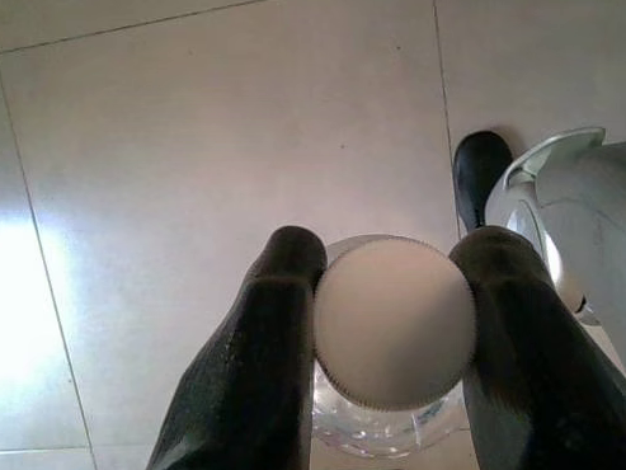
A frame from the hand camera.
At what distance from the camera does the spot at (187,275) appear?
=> 71.7 cm.
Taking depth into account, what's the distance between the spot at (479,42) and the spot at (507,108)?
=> 8.3 cm.
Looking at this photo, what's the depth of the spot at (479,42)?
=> 58.3 cm.
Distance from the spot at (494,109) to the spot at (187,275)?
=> 45.0 cm.
